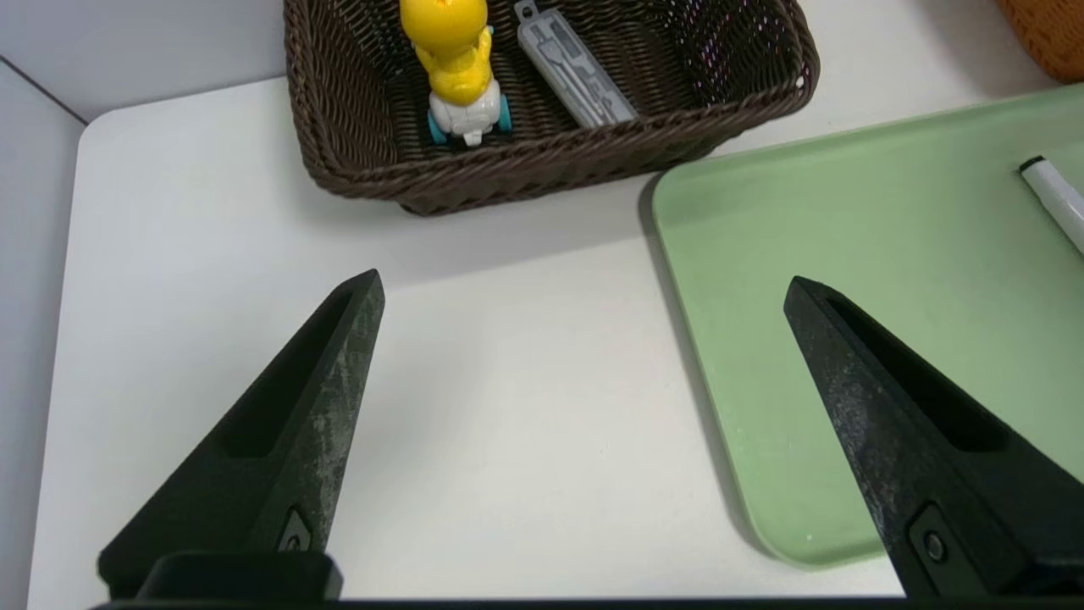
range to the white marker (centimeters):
36.1
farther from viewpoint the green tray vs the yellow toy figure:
green tray
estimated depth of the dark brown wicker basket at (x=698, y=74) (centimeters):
40.5
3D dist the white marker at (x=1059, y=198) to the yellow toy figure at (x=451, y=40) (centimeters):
41.0
